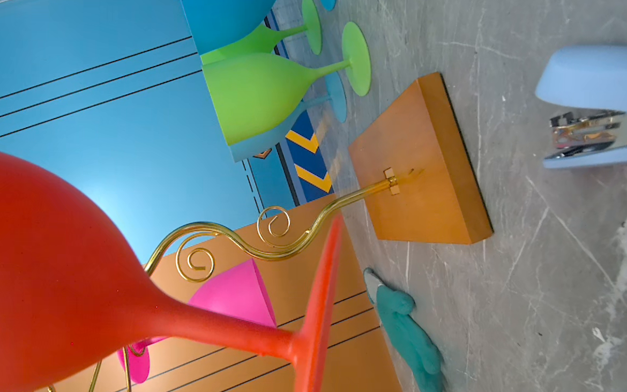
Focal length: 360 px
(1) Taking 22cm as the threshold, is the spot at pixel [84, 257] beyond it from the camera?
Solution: No
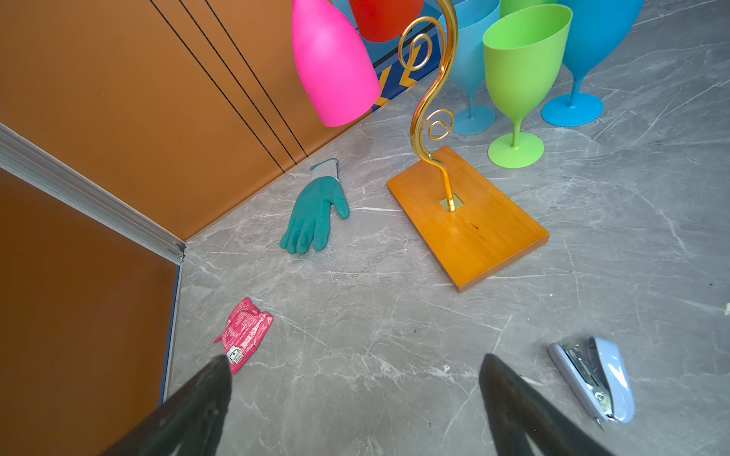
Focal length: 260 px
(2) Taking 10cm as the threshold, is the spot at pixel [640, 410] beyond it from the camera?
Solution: Yes
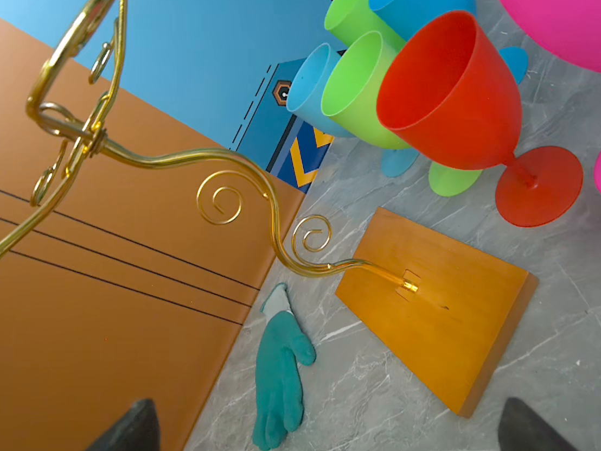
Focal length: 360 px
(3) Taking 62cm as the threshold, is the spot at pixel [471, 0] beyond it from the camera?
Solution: No
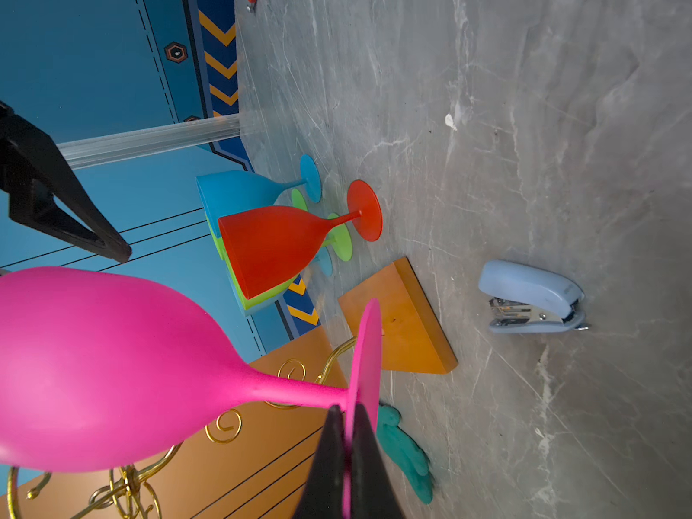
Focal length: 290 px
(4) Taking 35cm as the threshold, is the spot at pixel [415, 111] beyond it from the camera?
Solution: No
